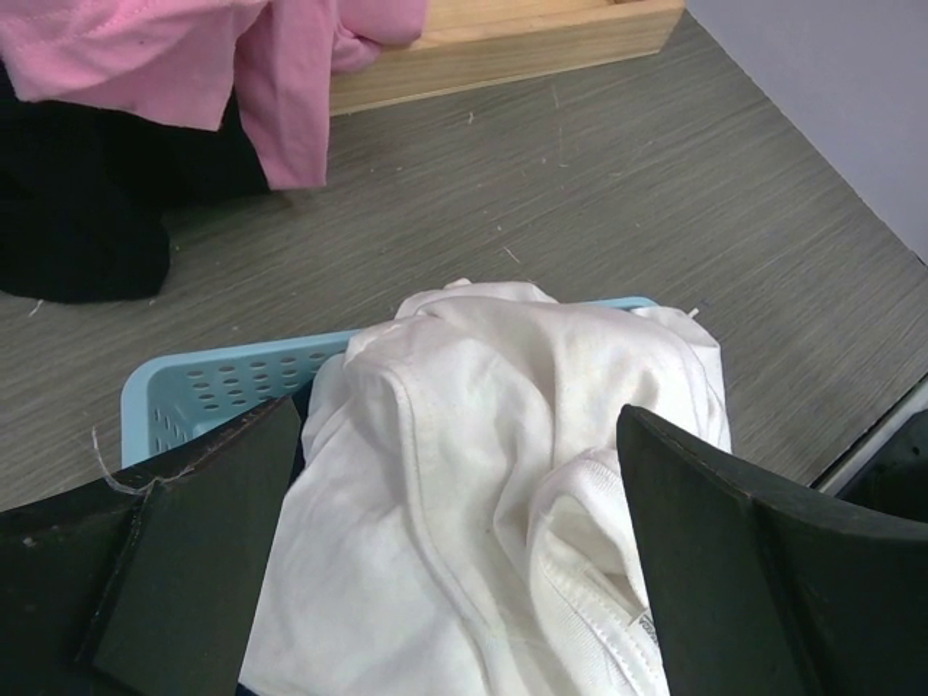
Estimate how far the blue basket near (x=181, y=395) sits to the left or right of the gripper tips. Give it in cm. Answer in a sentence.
That's 14 centimeters to the left.

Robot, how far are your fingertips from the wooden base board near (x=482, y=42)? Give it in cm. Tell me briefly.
About 41 centimeters from the wooden base board.

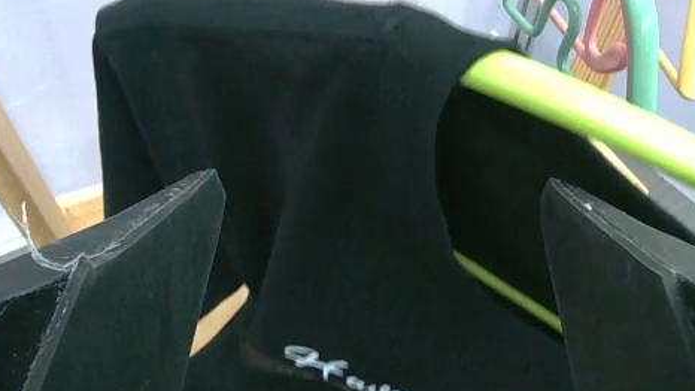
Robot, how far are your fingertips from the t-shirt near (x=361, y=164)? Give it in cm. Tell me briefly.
About 2 centimeters from the t-shirt near (x=361, y=164).

